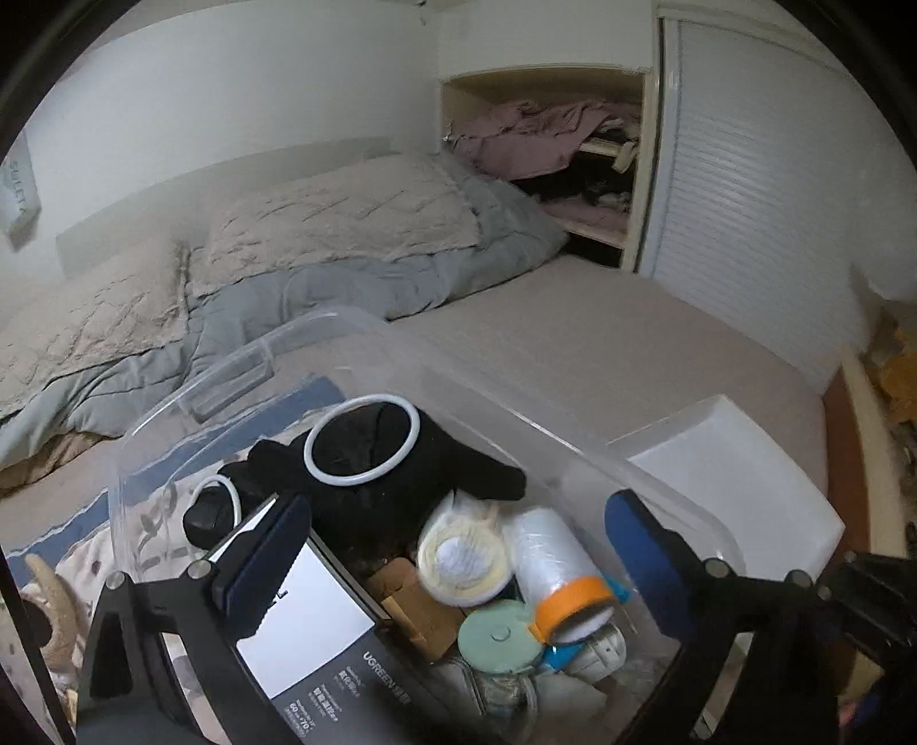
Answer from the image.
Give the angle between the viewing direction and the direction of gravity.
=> 51 degrees
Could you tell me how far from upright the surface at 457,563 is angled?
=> 65 degrees
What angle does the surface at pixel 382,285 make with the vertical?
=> 55 degrees
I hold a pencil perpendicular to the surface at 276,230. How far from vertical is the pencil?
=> 40 degrees
